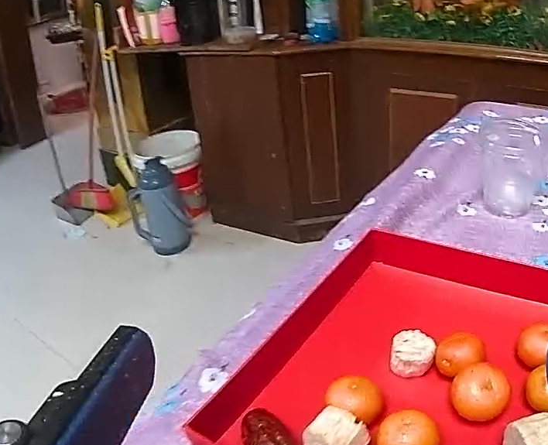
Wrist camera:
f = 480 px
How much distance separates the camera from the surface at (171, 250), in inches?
73.5

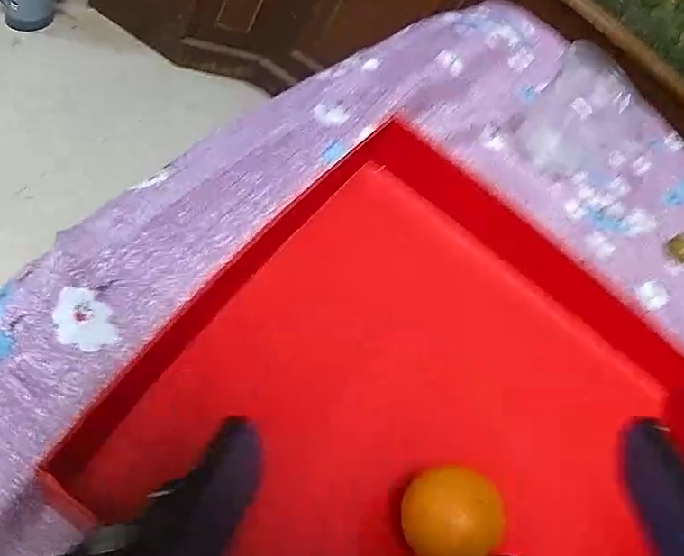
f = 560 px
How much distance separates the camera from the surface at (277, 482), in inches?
6.8

